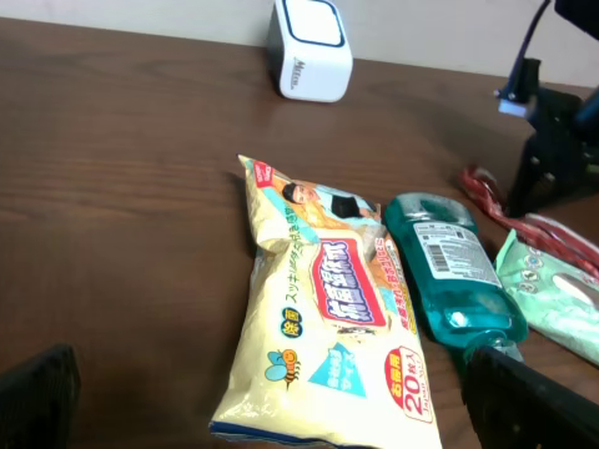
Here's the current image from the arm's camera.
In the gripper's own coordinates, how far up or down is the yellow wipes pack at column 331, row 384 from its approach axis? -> Down: 0.081 m
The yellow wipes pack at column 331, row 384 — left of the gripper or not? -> No
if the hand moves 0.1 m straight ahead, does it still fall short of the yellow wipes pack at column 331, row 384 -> No
